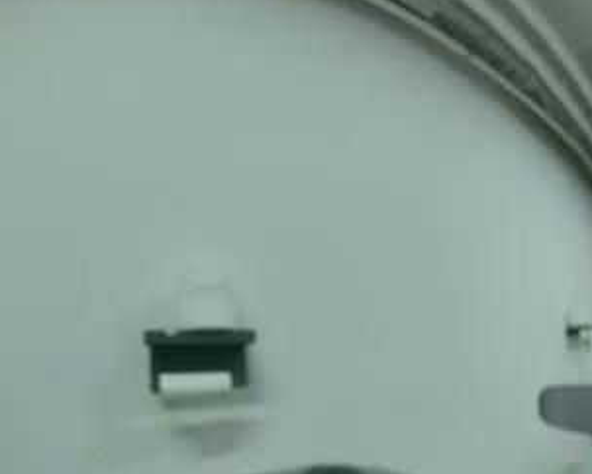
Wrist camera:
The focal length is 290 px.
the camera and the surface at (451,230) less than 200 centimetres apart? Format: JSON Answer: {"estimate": true}
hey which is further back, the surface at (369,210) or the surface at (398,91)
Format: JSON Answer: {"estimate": "surface at (398,91)"}
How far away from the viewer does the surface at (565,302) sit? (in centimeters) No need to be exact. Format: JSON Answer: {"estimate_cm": 118}
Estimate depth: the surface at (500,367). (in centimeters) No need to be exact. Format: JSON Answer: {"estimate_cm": 78}
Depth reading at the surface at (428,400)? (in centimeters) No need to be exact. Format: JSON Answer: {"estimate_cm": 62}
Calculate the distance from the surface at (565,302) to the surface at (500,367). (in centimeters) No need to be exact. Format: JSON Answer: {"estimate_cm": 85}
